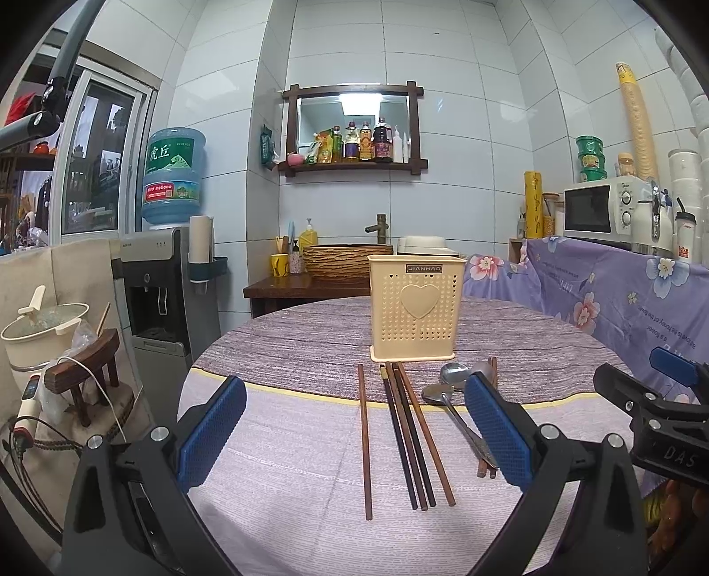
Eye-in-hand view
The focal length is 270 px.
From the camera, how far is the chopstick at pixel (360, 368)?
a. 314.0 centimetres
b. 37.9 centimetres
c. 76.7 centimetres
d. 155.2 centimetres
b. 37.9 centimetres
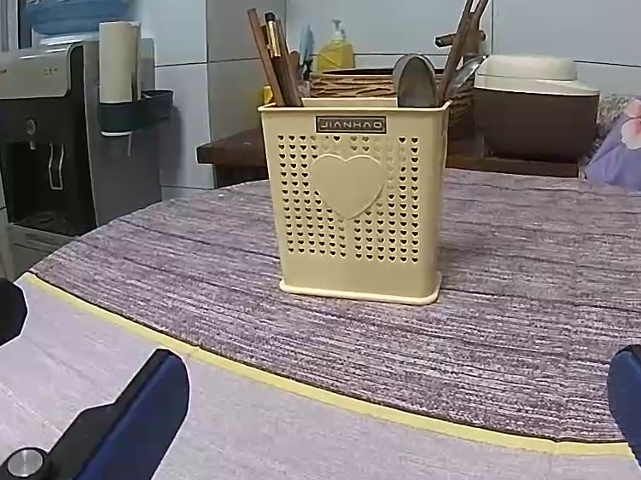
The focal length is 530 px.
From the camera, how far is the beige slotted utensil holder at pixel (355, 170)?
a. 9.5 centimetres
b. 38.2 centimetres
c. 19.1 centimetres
b. 38.2 centimetres
